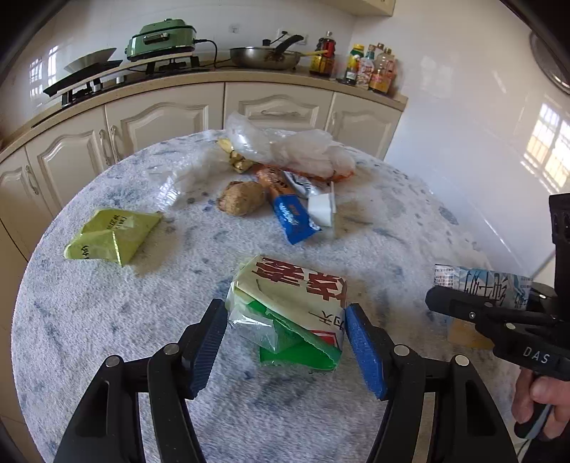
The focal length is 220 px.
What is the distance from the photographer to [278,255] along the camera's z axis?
200 millimetres

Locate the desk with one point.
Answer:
(107, 321)

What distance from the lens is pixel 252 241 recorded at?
8.14 inches

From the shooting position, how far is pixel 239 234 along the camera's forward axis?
21.0 centimetres

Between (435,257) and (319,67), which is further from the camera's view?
(319,67)

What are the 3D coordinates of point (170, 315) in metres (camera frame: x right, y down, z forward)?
(-0.087, 0.049, 0.146)

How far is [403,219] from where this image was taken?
10.77 inches

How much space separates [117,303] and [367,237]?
0.253 meters

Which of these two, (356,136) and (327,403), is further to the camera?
(356,136)

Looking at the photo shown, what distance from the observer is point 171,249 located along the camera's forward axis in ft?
0.608

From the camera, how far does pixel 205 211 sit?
224mm

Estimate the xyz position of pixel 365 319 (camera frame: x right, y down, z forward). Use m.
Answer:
(0.038, 0.034, 0.101)

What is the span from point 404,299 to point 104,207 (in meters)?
0.350

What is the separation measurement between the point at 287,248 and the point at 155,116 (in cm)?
71.9

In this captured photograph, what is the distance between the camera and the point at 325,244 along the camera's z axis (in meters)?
0.219

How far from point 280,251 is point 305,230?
30 millimetres

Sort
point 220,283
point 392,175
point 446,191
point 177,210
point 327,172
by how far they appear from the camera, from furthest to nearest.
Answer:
point 446,191 > point 392,175 > point 327,172 > point 177,210 > point 220,283

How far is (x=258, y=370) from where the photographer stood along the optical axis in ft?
0.434

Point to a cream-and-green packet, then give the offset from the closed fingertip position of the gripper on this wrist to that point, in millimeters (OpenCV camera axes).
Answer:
(290, 303), offset (2, -7, -17)
